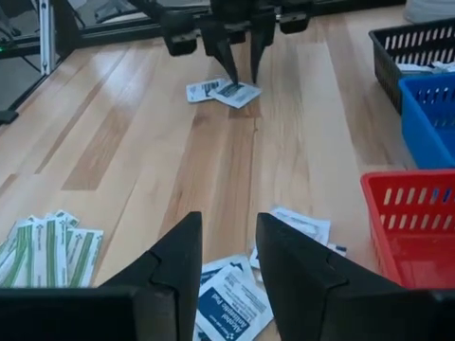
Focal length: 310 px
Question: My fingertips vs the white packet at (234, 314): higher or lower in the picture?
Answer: higher

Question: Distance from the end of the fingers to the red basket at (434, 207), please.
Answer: 17cm

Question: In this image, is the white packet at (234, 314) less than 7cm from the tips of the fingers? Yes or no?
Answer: no

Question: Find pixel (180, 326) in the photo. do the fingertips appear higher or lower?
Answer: higher

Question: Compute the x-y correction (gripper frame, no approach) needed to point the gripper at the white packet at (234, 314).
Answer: 1cm to the right, 11cm down

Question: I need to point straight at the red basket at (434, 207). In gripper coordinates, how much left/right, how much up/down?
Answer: 15cm to the right, 4cm down

